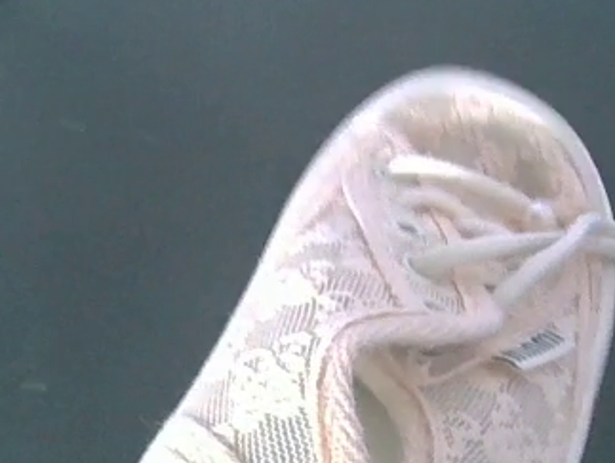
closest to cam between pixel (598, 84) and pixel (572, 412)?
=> Pixel (572, 412)
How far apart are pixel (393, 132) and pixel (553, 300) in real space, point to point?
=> About 2.1in
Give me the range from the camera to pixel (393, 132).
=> About 6.9in
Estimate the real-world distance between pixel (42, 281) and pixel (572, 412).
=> About 18.9in
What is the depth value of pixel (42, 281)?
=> About 21.9in
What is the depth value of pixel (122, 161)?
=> About 23.1in
